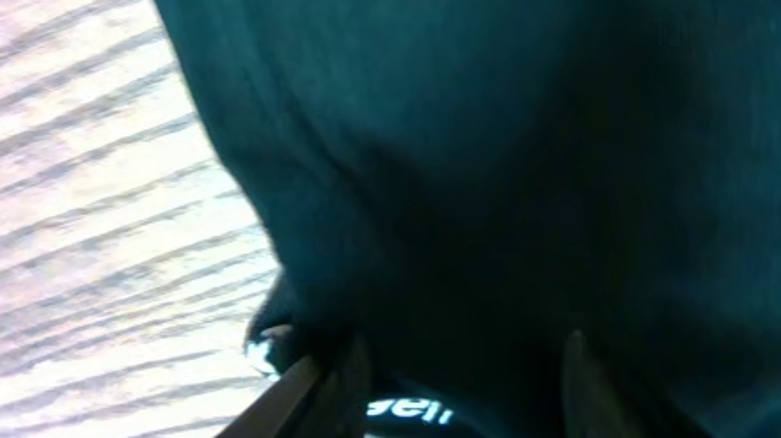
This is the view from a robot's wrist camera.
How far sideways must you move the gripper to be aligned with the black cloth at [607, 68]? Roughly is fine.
right by 3 cm

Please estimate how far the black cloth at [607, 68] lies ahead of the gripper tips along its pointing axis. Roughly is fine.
approximately 4 cm

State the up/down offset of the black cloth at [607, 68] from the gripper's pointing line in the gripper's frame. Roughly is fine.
up by 4 cm

